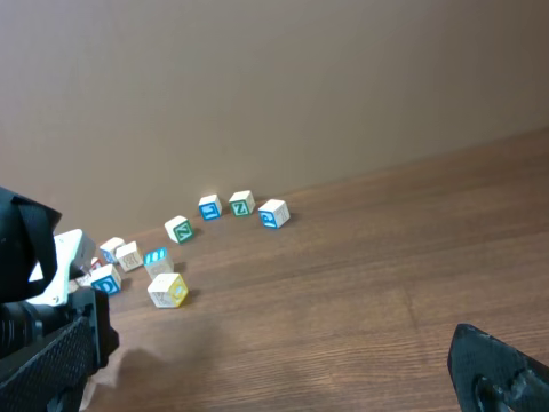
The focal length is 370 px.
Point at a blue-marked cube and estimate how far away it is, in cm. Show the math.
Position in the image: (158, 262)
Endpoints: (145, 268), (171, 258)
Span in the image = sqrt((171 - 145)^2 + (268 - 258)^2) = 28 px
True span ≈ 3.6 cm
Depth = focal length * true span / span in the image = 370 * 3.6 / 28 = 47.6 cm
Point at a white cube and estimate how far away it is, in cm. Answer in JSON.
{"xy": [128, 256], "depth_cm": 54.5}
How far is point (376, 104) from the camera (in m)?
0.571
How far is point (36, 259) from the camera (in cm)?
24.4
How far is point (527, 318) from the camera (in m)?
0.288
